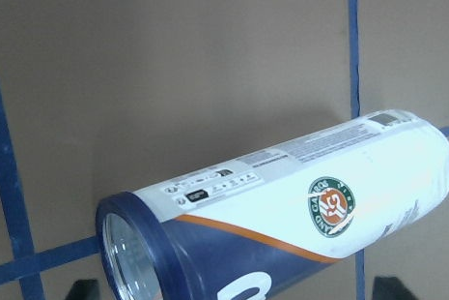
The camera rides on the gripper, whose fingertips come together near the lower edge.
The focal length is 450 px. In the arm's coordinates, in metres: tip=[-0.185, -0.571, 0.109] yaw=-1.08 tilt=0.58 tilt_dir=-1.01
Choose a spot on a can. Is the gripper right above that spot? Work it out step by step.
Can: at (200, 245)
Spot straight below the gripper: (197, 264)
Gap right in the picture ≈ 0.003 m
Gap up in the picture ≈ 0.006 m
Picture right, in the arm's axes = (cos(yaw), sin(yaw)) = (cos(-1.08), sin(-1.08)) = (0.471, -0.882)
Picture up, in the arm's axes = (-sin(yaw), cos(yaw)) = (0.882, 0.471)
Move = gap right × picture right + gap up × picture up = 0.003 × (0.471, -0.882) + 0.006 × (0.882, 0.471) = (0.007, 0.000) m
Goal = tip + move = (-0.185, -0.571) + (0.007, 0.000) = (-0.178, -0.571) m
Length of the move = √(0.007² + 0.000²) = 0.007 m
Lined up (within 0.02 m)? 0.007 < 0.02, so yes
